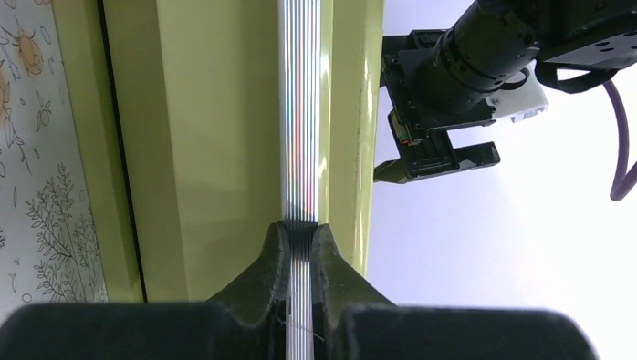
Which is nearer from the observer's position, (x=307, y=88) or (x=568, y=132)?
(x=307, y=88)

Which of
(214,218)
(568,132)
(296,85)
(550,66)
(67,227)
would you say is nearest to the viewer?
(296,85)

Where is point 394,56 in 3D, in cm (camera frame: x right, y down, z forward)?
(6.5, -10.6, 34.0)

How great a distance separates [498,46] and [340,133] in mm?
114

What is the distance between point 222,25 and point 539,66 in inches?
8.35

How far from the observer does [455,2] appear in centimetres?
53.3

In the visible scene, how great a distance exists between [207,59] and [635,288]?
29.66 inches

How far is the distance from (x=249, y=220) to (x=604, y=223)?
642mm

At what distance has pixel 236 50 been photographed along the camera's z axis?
13.4 centimetres

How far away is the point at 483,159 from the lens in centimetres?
33.3

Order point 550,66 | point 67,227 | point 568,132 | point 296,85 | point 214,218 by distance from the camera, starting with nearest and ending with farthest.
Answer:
point 296,85
point 214,218
point 67,227
point 550,66
point 568,132

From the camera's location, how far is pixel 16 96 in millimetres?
168

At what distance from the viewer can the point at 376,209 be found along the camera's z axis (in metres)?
0.592

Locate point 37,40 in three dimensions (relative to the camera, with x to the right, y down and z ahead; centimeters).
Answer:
(-13.7, -6.8, 18.6)

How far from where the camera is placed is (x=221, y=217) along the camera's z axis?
155 mm

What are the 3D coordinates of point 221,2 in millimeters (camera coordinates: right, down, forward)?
(-32, -59, 130)

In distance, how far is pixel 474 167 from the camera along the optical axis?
33.4 cm

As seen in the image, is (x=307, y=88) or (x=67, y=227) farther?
(x=67, y=227)

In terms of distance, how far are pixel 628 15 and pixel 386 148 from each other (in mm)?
388

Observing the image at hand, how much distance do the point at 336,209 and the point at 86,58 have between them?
0.169 m

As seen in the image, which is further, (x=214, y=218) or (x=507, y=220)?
(x=507, y=220)

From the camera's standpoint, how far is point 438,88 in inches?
12.06

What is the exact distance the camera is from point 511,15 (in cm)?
23.2
